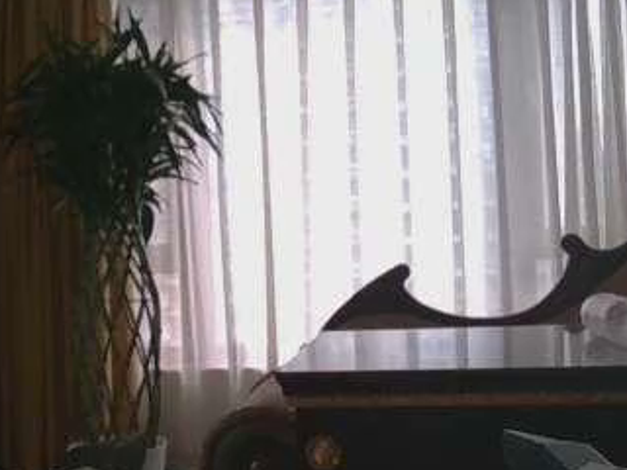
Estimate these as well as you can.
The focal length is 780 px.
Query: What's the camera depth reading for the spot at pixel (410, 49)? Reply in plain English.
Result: Maybe 10 feet.
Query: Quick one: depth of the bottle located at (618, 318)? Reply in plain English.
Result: I'd estimate 3 feet.
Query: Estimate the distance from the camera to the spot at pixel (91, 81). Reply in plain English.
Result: About 8 feet from the camera.
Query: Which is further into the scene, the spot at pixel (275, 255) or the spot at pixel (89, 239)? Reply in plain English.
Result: The spot at pixel (275, 255) is further away.
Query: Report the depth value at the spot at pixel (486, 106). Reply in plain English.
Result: Its depth is about 10 feet.
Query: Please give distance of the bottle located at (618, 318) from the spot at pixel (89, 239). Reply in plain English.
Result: It comes to 6 feet.
